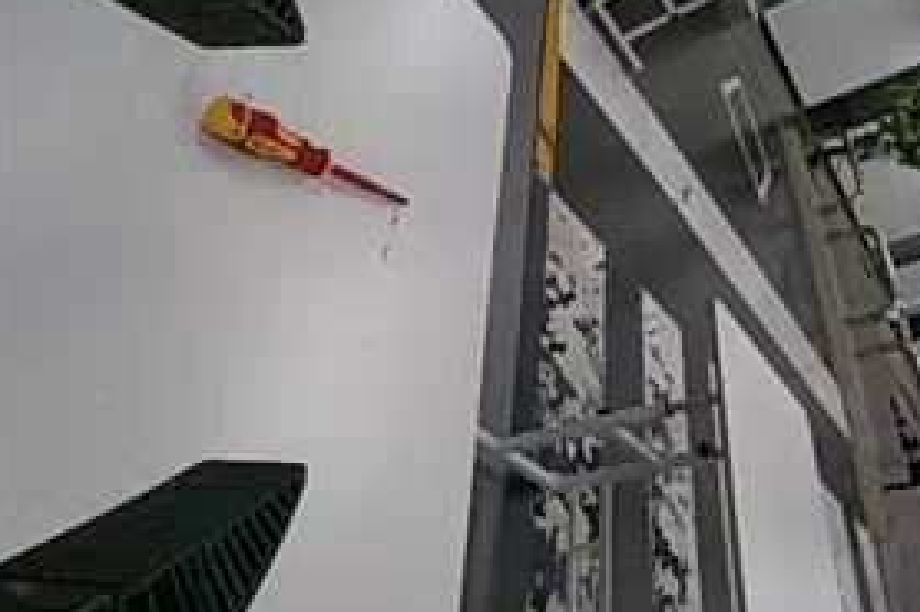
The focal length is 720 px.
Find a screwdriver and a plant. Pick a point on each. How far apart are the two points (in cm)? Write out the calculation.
Screwdriver: at (236, 124), depth: about 47.3 cm
Plant: at (908, 130), depth: about 809.7 cm
Difference across the image: about 422.8 cm
Depth difference = 809.7 - 47.3 = 762.4 cm
Straight-line distance = sqrt(difference across the image^2 + depth difference^2) = sqrt(422.8^2 + 762.4^2) = 871.8 cm
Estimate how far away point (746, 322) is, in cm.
437.1
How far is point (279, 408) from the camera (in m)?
0.463
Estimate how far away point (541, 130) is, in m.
2.772
